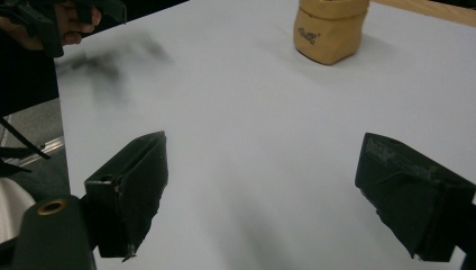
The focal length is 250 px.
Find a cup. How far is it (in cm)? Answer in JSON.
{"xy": [330, 27], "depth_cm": 26.9}
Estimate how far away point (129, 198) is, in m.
0.067
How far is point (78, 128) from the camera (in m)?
0.295
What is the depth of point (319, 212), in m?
0.183
